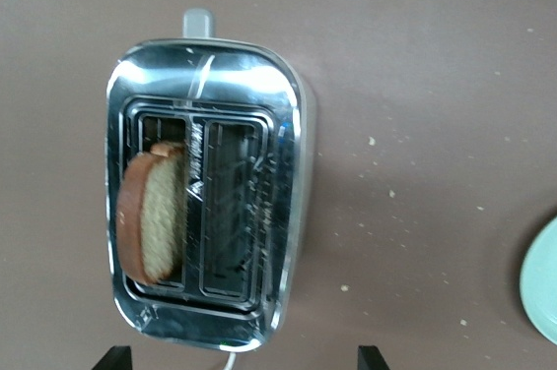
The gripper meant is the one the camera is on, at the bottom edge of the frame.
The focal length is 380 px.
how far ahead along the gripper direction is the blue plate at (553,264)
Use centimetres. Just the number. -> 26.4
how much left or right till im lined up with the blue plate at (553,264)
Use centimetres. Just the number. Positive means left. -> -33.0
